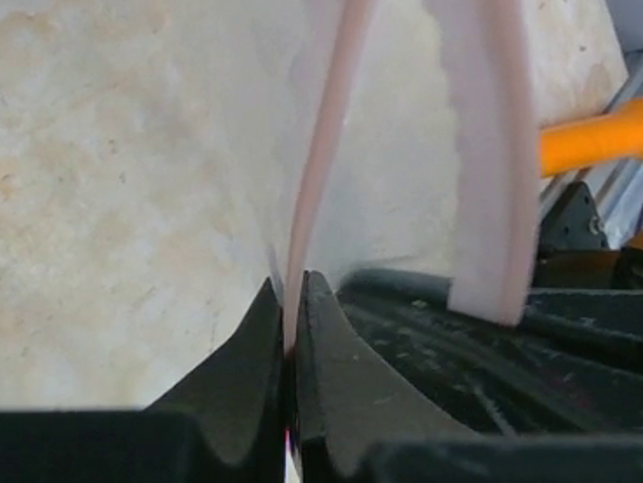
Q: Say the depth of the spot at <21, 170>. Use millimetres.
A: Close to 271 millimetres.
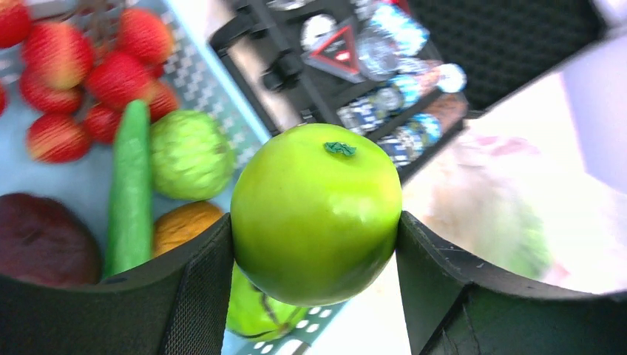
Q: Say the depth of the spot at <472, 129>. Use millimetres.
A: Close to 529 millimetres.
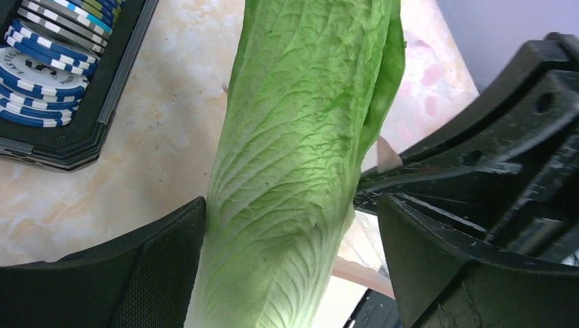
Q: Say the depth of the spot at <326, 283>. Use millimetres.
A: Close to 144 millimetres.
